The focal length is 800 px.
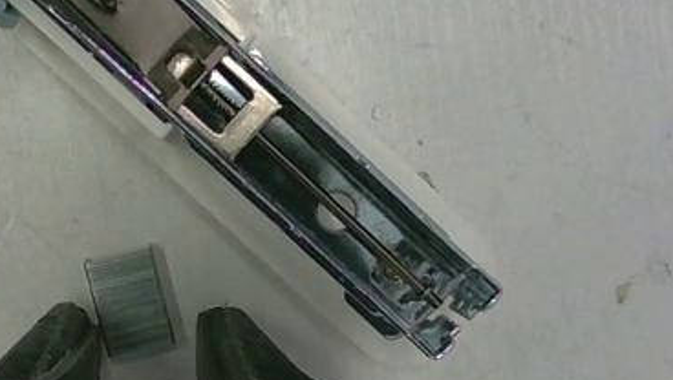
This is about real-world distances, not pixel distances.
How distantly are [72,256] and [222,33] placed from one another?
0.05 m

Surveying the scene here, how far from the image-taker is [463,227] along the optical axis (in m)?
0.16

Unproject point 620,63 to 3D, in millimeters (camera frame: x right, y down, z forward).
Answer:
(50, -23, 160)

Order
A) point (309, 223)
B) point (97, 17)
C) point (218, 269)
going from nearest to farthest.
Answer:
point (97, 17), point (309, 223), point (218, 269)

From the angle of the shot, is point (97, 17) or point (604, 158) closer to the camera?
point (97, 17)

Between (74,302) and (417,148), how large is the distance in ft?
0.23

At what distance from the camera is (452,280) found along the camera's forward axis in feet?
0.43

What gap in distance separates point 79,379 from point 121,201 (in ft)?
0.13

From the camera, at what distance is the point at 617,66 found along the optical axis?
160mm

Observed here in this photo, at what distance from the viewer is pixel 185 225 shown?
0.15 metres

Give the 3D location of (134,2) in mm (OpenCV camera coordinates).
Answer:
(-28, -26, 107)

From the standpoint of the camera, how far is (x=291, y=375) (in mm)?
107

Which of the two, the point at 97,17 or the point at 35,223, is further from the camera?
the point at 35,223

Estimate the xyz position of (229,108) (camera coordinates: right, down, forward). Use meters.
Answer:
(-0.016, -0.012, 0.121)

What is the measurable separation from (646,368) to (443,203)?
0.05m

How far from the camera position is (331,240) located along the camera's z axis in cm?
12.7

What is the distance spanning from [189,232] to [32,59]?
0.142 ft

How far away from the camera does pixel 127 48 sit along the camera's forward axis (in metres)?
0.11

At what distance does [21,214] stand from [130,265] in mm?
23

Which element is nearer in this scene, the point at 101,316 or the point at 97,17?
the point at 97,17

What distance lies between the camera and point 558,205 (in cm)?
16.0

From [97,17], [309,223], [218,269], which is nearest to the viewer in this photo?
[97,17]

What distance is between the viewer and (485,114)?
156 mm
